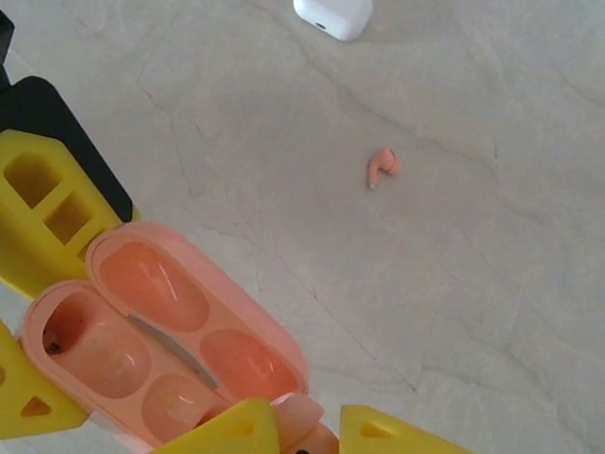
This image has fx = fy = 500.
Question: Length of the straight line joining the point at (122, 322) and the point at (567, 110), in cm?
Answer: roughly 44 centimetres

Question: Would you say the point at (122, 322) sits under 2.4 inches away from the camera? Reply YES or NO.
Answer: NO

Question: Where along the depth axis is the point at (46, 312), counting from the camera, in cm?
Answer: roughly 10 centimetres

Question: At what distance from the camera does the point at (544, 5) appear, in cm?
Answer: roughly 46 centimetres

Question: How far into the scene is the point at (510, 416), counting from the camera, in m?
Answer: roughly 0.36 metres

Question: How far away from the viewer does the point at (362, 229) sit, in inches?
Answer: roughly 15 inches

